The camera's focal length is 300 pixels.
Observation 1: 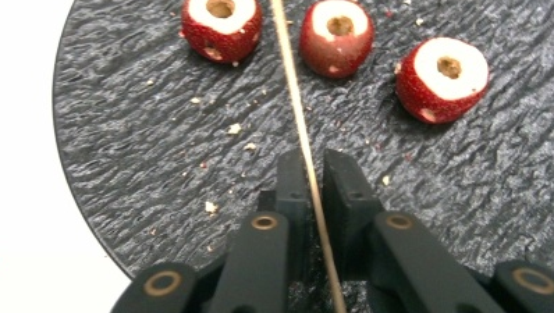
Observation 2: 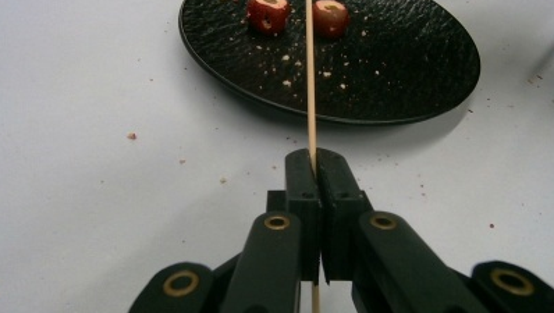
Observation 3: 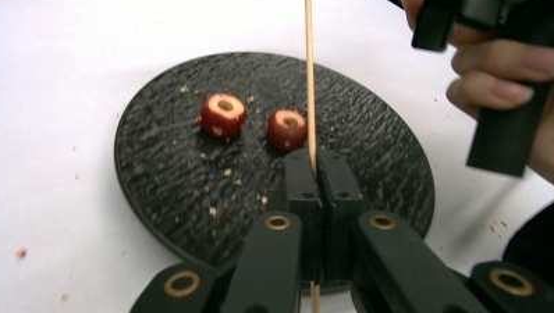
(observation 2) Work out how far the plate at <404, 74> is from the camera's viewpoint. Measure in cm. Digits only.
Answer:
20.0
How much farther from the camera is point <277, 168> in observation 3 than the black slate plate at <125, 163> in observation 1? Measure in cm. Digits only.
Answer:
9.3
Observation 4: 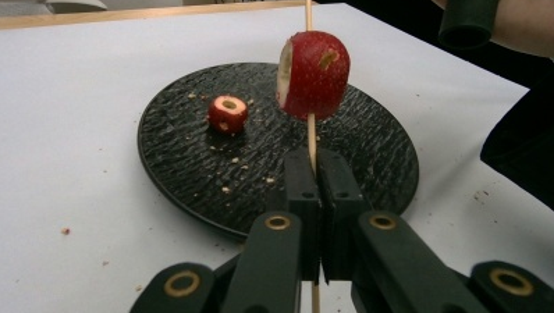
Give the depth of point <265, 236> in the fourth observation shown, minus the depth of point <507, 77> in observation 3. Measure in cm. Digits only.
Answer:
-6.3
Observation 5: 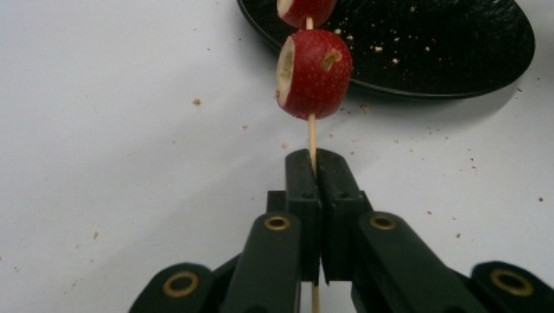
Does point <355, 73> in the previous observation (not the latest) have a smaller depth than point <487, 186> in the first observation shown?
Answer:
no
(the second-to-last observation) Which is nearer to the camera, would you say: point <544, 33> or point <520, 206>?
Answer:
point <544, 33>
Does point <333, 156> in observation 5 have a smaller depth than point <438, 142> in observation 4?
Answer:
yes
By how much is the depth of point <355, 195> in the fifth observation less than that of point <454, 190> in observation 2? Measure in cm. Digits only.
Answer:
8.2
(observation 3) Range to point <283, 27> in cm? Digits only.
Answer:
36.8
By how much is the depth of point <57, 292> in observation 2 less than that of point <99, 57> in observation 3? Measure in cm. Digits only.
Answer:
14.5
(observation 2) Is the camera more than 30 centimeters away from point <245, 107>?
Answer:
no
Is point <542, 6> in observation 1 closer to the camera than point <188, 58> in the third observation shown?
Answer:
yes
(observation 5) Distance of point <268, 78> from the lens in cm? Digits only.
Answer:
18.7
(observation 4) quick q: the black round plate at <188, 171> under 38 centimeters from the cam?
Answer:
yes
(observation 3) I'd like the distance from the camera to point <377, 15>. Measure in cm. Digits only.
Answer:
46.4
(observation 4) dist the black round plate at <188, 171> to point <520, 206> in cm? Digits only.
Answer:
25.9
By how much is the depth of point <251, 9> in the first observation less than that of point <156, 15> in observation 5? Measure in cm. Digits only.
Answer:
10.1
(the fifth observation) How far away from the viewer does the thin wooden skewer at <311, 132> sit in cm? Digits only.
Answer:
10.2
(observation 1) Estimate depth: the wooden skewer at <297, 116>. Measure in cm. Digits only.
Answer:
12.2
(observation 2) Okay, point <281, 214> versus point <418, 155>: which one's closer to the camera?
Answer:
point <281, 214>
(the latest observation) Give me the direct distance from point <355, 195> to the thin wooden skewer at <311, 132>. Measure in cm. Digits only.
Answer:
3.2
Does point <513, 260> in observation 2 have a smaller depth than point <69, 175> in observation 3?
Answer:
yes
